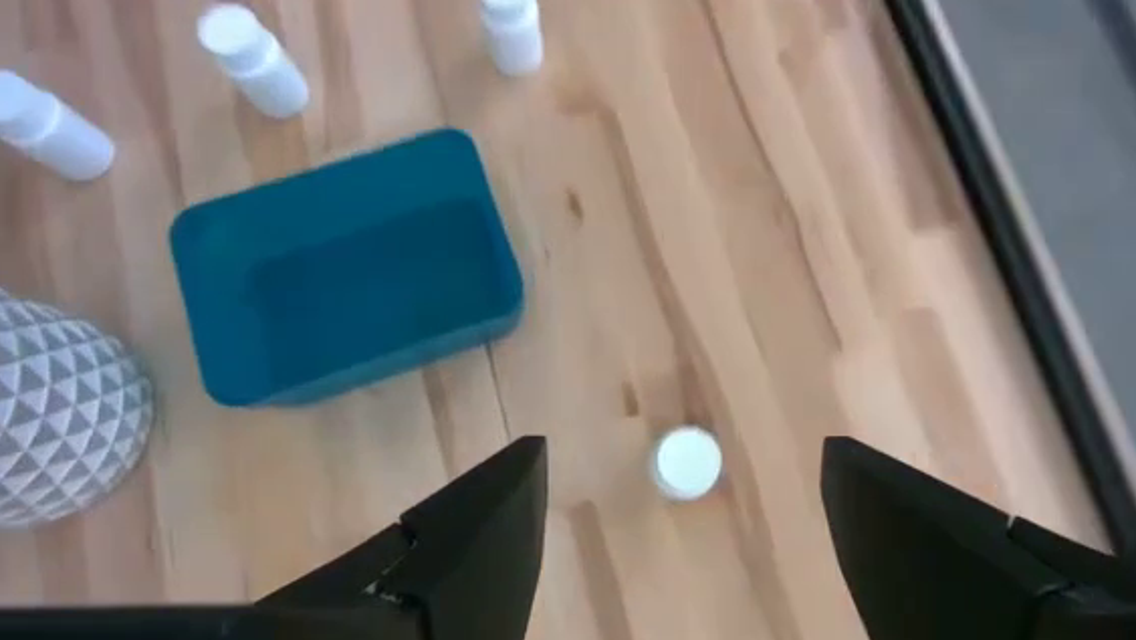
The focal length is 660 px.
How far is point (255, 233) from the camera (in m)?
0.42
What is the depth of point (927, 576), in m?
0.08
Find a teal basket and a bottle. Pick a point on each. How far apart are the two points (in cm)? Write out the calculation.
Teal basket: at (348, 271), depth ≈ 44.6 cm
Bottle: at (259, 67), depth ≈ 41.9 cm
Gap in the image plane ≈ 13.6 cm
Depth gap = 44.6 - 41.9 = 2.7 cm
Distance = sqrt(gap in the image plane^2 + depth gap^2) = sqrt(13.6^2 + 2.7^2) = 13.9 cm
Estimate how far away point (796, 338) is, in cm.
45.1
